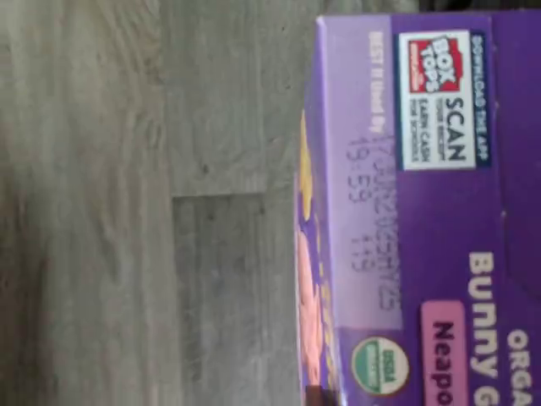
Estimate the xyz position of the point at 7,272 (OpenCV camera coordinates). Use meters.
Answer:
(-0.237, 0.053, 0.449)

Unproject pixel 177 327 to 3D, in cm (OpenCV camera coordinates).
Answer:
(-8.9, 10.2, 45.3)

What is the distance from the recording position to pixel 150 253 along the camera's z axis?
0.45m

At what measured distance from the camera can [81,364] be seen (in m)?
0.45

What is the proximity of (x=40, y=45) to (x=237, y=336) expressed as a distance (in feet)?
1.01

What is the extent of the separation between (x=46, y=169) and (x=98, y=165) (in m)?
0.04

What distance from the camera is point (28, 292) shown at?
449 mm

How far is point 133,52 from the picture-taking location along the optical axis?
44.9 cm

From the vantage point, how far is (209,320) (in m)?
0.45

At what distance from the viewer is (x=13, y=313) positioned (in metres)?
0.45

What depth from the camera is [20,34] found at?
1.465ft

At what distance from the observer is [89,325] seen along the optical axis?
451mm

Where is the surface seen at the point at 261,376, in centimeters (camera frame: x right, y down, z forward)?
(-1.4, 14.6, 45.6)

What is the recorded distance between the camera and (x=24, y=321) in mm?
449

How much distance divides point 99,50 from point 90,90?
0.04 meters

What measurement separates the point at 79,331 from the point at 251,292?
154 mm

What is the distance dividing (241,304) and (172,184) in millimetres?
123

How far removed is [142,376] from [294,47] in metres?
0.32
